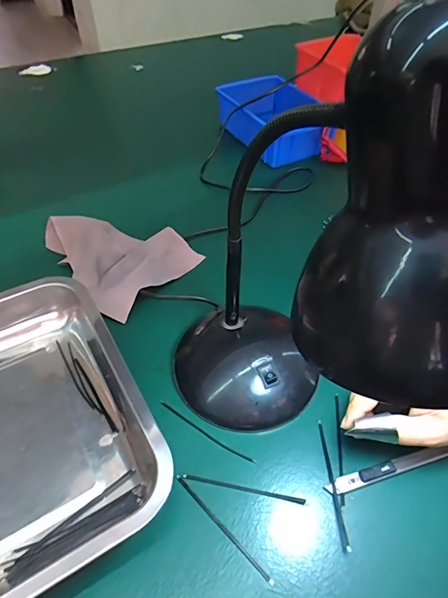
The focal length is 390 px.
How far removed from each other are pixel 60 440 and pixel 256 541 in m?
0.178

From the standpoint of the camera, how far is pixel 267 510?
0.973ft

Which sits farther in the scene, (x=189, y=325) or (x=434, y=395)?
(x=189, y=325)

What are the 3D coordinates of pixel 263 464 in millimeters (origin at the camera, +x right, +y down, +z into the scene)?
(32, 135, 319)

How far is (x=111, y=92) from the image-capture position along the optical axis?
0.978m

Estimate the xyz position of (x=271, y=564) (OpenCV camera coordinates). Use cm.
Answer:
(3.3, 18.4, 27.2)

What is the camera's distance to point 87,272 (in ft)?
1.503

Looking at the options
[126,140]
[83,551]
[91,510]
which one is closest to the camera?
[83,551]

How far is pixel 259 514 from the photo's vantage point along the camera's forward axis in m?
0.294

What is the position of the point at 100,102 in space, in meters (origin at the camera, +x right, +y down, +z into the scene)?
(-0.314, -0.502, 1.005)

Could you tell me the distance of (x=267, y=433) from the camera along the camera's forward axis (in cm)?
33.4

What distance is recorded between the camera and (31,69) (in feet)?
2.899

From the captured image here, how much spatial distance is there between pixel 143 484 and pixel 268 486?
9.8 centimetres

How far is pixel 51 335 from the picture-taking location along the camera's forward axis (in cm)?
41.2

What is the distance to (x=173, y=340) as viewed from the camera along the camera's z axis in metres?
0.400

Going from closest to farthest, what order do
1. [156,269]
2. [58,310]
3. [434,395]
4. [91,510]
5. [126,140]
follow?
[434,395], [91,510], [58,310], [156,269], [126,140]

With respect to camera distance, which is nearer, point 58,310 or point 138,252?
point 58,310

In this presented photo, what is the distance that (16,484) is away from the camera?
309mm

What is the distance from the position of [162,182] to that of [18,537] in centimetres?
100.1

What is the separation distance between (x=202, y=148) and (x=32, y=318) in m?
0.742

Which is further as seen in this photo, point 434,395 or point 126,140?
point 126,140

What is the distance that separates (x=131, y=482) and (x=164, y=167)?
0.954 meters

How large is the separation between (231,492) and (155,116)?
0.940 metres
